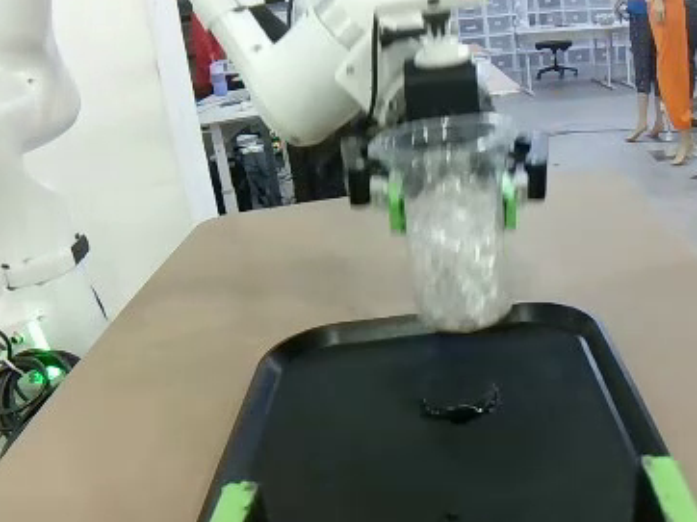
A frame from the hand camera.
am i right that the spot at 384,243 is further from camera than the spot at 141,345 -> Yep.
am i right that the spot at 170,303 is further from camera than the spot at 574,64 -> Nope.
am i right that the spot at 172,351 is further from camera than the spot at 320,160 -> Nope.
Estimate depth: the spot at 168,347. In centimeters, please. -> 61.4
Taking depth into account, what's the distance between the spot at 168,347 and the spot at 384,243 (centimeters)? -> 26.8
I'd like to know the distance between the spot at 170,303 and the spot at 320,160. In centimeters, please. -> 247.2
